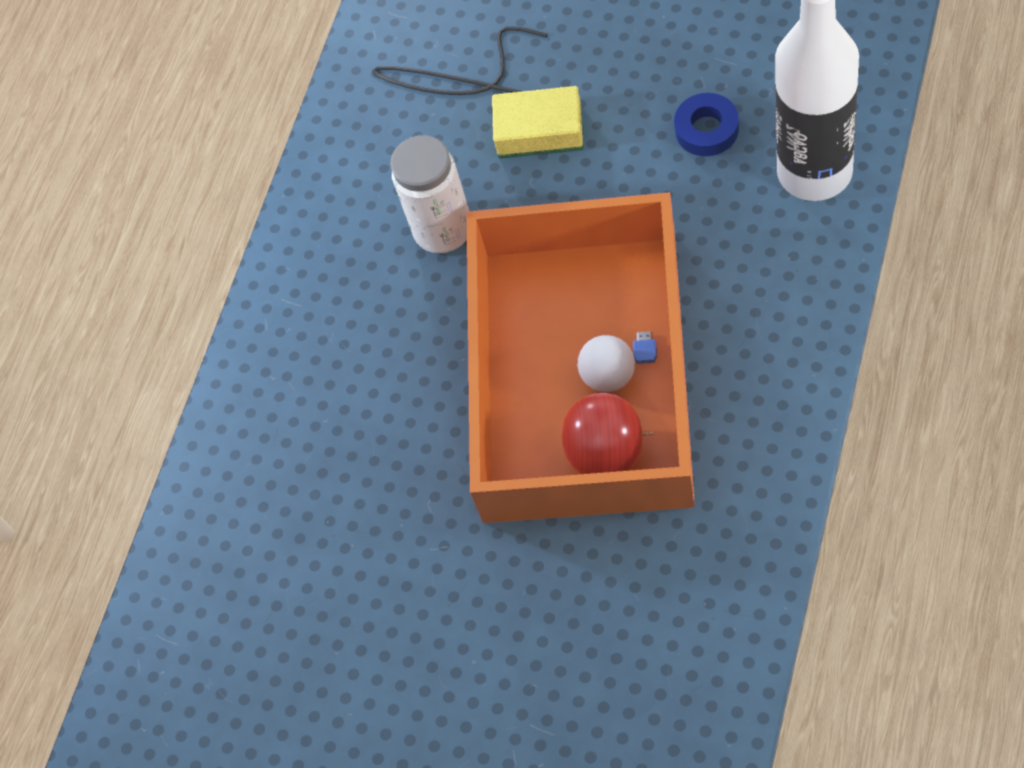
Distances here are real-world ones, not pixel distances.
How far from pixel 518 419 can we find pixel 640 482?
17.0cm

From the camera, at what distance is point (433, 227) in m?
1.774

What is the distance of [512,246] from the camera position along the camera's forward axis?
1796mm

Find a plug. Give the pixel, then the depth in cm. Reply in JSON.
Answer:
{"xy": [645, 348], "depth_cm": 172.8}

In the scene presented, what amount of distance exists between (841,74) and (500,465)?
1.583ft

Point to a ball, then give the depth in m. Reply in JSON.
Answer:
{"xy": [606, 363], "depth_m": 1.681}

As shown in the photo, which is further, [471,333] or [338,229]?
[338,229]

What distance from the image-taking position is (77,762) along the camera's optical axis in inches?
64.42

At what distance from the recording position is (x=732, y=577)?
5.336 feet

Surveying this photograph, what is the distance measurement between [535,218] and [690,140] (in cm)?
19.4

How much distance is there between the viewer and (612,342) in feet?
5.544

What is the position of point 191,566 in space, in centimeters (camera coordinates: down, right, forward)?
(17.5, -30.7, 170.8)

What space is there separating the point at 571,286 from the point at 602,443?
224mm

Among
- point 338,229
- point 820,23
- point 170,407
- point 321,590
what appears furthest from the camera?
point 170,407

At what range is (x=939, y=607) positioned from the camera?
8.391 ft

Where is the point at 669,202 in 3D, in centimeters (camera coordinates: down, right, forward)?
(-17.6, 15.3, 172.5)

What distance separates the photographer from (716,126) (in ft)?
6.057

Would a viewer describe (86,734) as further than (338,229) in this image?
No

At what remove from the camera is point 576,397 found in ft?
5.665
